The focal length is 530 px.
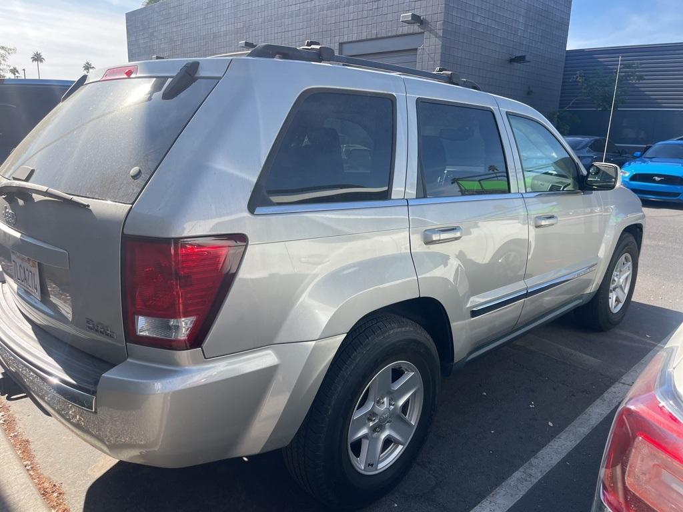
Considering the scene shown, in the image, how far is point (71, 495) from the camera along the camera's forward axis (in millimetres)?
2504

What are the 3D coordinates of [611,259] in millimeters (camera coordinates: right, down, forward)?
(2278, 31, 4430)

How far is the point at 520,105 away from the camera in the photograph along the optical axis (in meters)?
3.60

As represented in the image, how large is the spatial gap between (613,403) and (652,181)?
10.1m

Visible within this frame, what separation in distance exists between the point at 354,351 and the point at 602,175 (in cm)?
282

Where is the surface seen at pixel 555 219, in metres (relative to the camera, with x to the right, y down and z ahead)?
(1.43, -0.25, 3.52)

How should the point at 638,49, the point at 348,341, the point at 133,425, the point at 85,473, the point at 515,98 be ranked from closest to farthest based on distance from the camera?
the point at 133,425
the point at 348,341
the point at 85,473
the point at 515,98
the point at 638,49

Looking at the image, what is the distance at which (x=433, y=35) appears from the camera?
540 inches

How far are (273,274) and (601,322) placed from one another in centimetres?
367

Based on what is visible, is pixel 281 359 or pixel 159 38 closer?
pixel 281 359

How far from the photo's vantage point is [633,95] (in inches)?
795

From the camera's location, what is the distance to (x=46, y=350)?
2209 millimetres

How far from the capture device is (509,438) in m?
3.08

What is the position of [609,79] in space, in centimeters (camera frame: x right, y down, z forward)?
(948, -626, 1858)

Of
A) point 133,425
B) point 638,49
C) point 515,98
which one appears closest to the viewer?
point 133,425

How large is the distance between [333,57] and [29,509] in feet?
8.27

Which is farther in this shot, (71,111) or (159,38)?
(159,38)

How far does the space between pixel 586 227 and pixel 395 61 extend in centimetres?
1218

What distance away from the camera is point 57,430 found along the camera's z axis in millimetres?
3033

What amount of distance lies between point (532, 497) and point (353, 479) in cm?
93

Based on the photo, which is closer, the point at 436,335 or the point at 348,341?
the point at 348,341

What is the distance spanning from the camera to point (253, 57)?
2.12 meters

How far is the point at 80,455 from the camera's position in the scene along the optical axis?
2805mm
